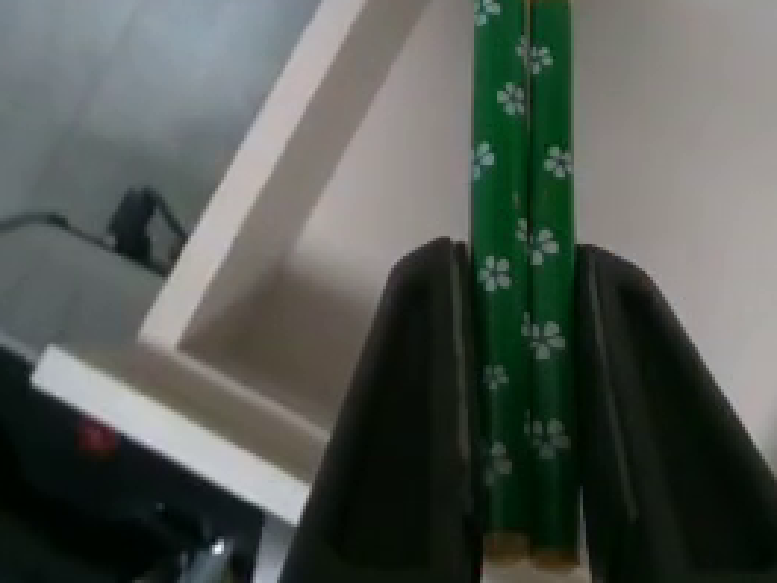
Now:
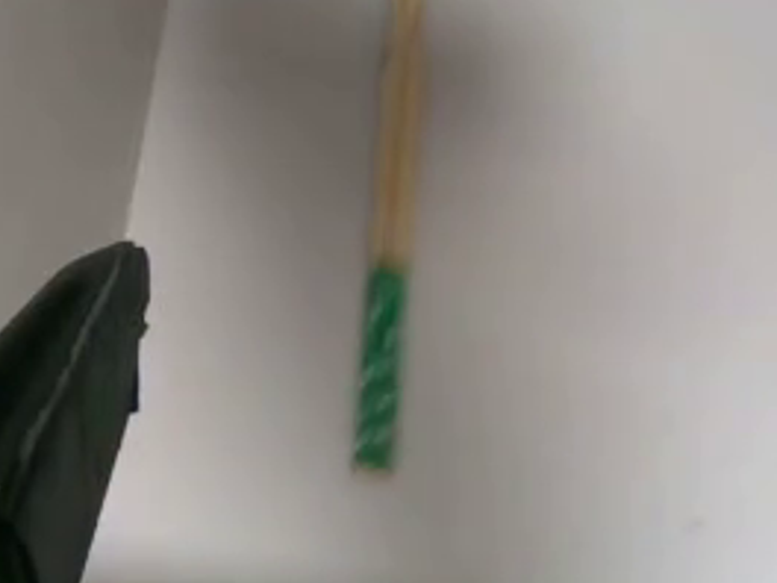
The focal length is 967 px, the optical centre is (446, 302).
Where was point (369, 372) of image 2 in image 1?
[498, 198]
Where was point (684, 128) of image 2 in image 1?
[733, 122]
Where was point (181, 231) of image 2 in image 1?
[419, 80]
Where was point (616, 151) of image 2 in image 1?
[687, 122]
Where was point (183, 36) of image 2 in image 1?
out of view
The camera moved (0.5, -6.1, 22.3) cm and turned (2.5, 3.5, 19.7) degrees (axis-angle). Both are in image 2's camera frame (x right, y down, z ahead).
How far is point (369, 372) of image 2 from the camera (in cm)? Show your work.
In image 1: (498, 198)
Lens distortion: small
With the camera's turn undone = (498, 198) rotated by (-2.5, -3.5, -19.7) degrees = (409, 238)
Disparity in y = 238 − 372 = -134 px
Pixels from centre = 238 − 302 = -64 px
Depth = (focal length × move down − pixels from centre × move ahead) ÷ disparity = (967 × (-6.1) − (-64) × 22.3) ÷ (-134) = (-5898.7 − (-1427.2)) ÷ (-134) = -4471.5 ÷ (-134) = 33.4 cm
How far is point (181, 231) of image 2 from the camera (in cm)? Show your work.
In image 1: (419, 80)
Lens distortion: small
With the camera's turn undone = (419, 80) rotated by (-2.5, -3.5, -19.7) degrees = (295, 154)
Disparity in x = 295 − 181 = 114 px
Pixels from centre = 295 − 446 = -151 px
Depth = (focal length × move right − pixels from centre × move ahead) ÷ disparity = (967 × 0.5 − (-151) × 22.3) ÷ 114 = (483.5 − (-3367.3)) ÷ 114 = 3850.8 ÷ 114 = 33.8 cm
